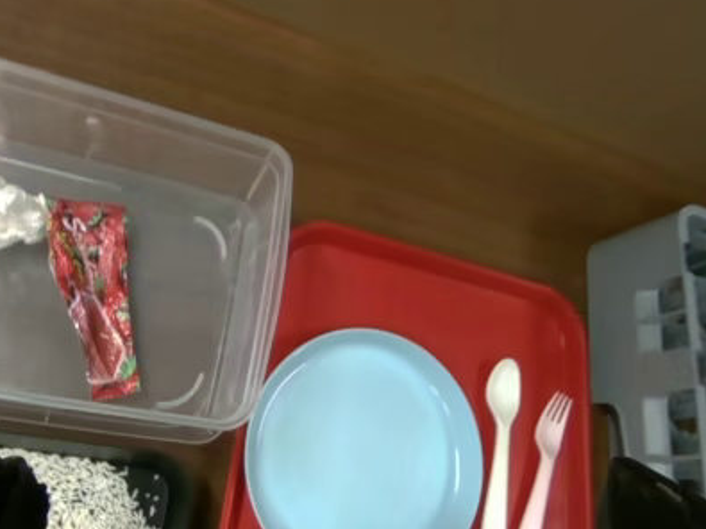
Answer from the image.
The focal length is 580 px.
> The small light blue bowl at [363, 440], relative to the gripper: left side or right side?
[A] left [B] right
B
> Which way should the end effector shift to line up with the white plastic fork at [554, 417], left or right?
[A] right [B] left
A
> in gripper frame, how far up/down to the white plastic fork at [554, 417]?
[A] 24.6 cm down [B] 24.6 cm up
A
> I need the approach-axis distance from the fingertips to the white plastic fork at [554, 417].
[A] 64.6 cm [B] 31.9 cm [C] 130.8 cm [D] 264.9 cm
B
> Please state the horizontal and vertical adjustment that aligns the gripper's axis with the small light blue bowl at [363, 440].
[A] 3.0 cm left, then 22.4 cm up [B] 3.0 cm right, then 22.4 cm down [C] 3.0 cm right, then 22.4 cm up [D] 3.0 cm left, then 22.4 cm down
B
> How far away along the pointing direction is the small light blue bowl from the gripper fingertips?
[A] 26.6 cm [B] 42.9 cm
A
